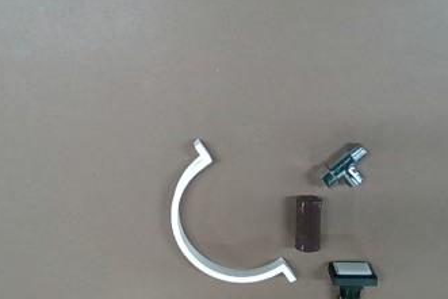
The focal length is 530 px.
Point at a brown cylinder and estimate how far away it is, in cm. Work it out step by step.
Location: (310, 204)
Edges: (307, 251), (309, 195)
Size in pixels = sqrt((309 - 307)**2 + (251 - 195)**2) = 56 px
True size ~ 6.4 cm
Distance from the camera = focal length * true size / size in pixels = 530 * 6.4 / 56 = 60.6 cm
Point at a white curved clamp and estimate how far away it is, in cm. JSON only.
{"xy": [279, 265], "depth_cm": 61.2}
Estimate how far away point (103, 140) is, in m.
0.614
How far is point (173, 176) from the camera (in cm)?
61.8
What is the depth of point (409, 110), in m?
0.594
